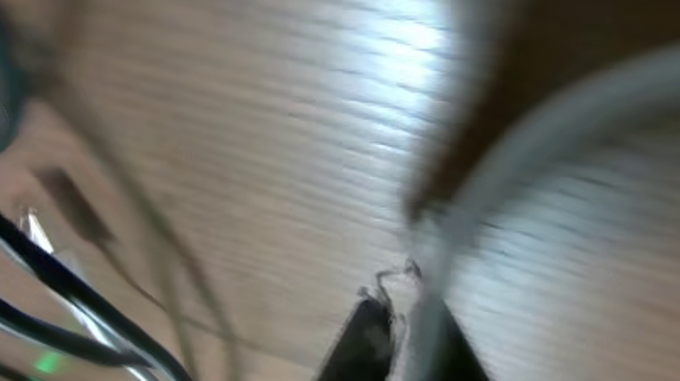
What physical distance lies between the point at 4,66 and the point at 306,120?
0.06 meters

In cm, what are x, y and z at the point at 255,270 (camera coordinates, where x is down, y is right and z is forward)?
(1.9, -1.9, 13.3)

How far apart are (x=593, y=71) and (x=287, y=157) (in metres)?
0.05

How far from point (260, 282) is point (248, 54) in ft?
0.21

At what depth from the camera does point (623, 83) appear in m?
0.07

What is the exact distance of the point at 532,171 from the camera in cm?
8.3

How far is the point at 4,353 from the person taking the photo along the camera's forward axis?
0.26m

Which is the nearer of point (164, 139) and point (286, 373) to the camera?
point (164, 139)

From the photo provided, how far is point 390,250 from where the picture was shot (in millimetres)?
109

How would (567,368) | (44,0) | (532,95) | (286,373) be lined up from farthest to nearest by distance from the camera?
(286,373), (567,368), (44,0), (532,95)

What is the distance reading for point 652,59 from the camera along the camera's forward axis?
0.209ft

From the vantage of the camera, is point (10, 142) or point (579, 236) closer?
point (579, 236)

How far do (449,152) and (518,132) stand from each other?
0.01 meters

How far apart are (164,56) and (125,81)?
12 mm

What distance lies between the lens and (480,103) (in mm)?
77

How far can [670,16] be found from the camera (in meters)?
0.06

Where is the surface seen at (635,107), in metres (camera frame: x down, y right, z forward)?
(-0.011, 0.039, 0.069)

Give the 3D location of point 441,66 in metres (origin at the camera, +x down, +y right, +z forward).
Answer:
(-0.018, 0.014, 0.075)

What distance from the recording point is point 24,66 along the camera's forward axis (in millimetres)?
108

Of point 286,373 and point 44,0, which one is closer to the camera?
point 44,0

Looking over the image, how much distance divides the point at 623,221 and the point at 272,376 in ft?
0.41

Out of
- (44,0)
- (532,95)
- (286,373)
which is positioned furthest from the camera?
(286,373)

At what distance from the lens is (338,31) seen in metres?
0.08
